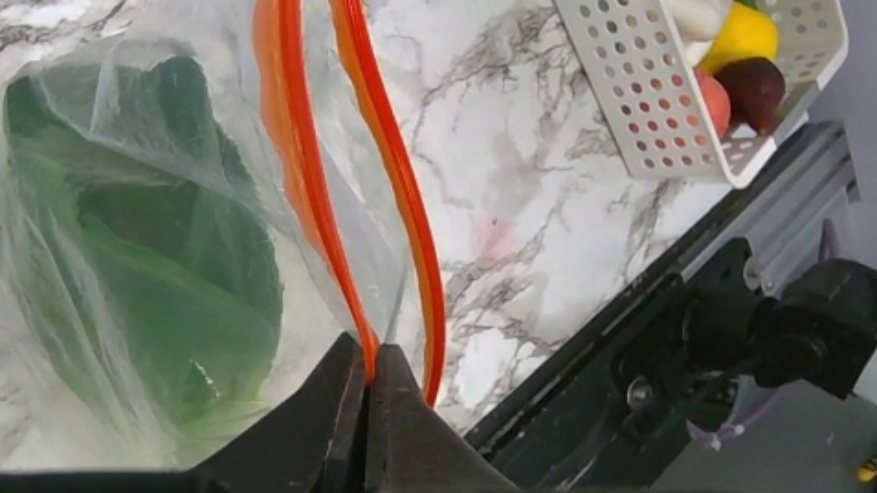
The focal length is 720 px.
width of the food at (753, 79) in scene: 4.0 cm
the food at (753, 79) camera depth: 49.7 cm
